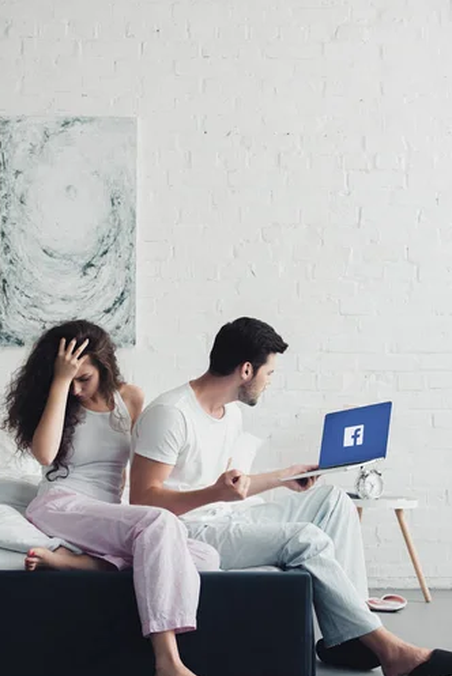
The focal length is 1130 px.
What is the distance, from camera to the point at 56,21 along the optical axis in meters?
5.38

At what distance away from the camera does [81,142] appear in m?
5.31

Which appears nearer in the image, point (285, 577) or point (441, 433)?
point (285, 577)

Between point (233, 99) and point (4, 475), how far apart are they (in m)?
2.15

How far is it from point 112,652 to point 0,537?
43 cm

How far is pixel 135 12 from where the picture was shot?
17.7 ft

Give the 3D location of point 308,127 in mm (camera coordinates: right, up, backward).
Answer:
(392, 1003, -5394)

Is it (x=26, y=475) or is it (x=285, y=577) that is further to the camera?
(x=26, y=475)

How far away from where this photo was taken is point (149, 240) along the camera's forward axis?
17.5 ft

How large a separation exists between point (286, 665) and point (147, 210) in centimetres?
280

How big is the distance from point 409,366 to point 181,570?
8.71 ft

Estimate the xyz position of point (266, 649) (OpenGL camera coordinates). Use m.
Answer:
(0.11, -0.83, -3.03)

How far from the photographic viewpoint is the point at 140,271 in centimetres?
533

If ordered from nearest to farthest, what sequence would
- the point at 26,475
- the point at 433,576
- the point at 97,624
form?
the point at 97,624
the point at 26,475
the point at 433,576

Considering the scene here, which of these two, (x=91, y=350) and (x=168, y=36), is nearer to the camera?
(x=91, y=350)

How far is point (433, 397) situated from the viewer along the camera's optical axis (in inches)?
211

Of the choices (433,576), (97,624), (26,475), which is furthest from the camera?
(433,576)

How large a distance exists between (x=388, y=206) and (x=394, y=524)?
1506 mm

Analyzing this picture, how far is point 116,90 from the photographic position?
17.6ft

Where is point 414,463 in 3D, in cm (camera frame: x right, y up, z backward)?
(89, -59, -533)

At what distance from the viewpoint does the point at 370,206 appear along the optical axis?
17.7 ft

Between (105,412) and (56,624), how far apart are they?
2.28ft

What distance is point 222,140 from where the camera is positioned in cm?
537
